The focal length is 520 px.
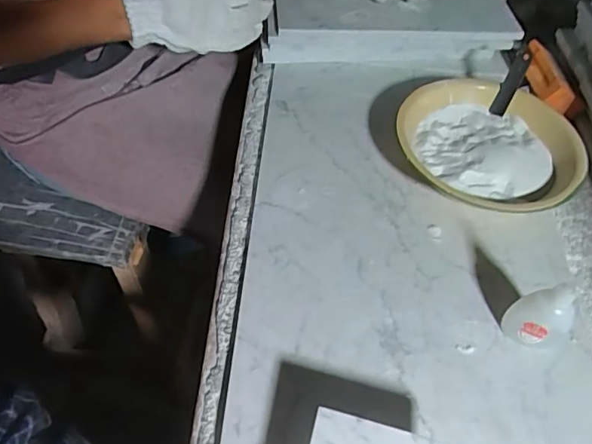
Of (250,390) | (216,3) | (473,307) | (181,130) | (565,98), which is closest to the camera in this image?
(250,390)

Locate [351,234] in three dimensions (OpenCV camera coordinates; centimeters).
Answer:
(5.3, 1.2, 50.0)

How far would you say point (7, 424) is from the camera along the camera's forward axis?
0.978ft

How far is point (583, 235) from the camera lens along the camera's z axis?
537 mm

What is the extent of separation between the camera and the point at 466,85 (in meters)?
0.577

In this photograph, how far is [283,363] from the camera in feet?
1.382

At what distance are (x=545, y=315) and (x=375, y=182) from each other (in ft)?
0.675

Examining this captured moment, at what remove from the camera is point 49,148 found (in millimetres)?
616

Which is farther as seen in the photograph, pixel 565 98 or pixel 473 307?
pixel 565 98

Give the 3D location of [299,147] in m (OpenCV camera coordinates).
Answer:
(0.004, -0.081, 0.567)

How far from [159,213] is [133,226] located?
49mm

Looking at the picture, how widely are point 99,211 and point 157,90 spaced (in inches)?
7.00

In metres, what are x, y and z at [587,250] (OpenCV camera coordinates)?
(0.291, 0.028, 0.525)

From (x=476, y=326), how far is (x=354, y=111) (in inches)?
10.98

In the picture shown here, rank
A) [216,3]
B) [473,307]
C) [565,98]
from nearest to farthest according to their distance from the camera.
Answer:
1. [473,307]
2. [216,3]
3. [565,98]

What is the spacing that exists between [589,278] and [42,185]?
0.672 meters

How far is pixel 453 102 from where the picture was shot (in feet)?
1.907

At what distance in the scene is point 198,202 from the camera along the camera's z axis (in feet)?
2.192

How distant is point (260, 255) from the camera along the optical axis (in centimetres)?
48.1

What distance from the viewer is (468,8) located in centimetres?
69.9

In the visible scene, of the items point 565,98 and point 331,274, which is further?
point 565,98

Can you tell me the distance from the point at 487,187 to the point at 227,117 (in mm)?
360

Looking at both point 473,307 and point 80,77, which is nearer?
point 473,307
